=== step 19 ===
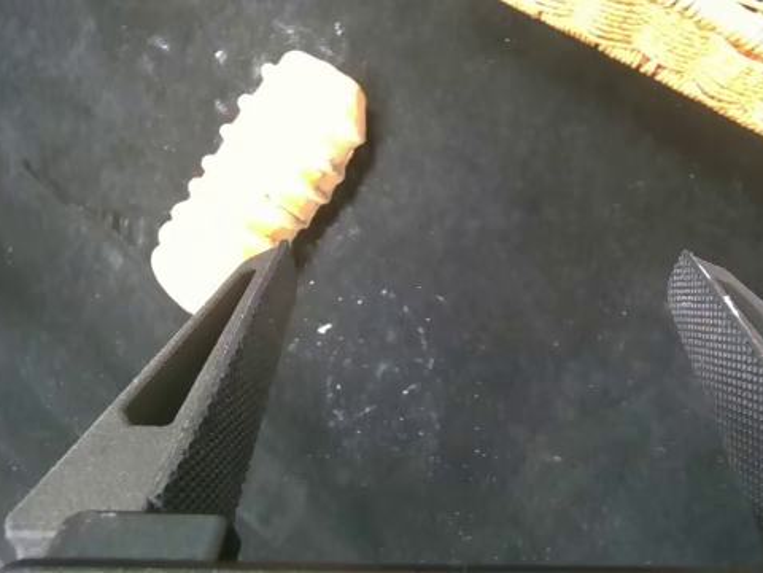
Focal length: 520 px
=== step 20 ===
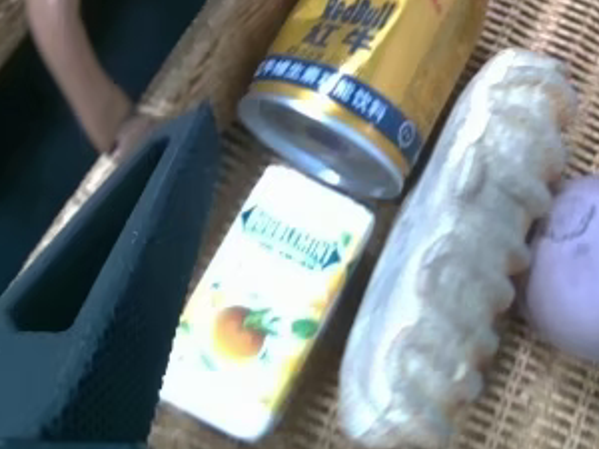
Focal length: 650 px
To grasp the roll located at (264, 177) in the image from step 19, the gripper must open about 6.7cm.
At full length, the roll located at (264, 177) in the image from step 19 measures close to 15.1cm.
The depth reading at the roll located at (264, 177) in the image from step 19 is 26.3cm.
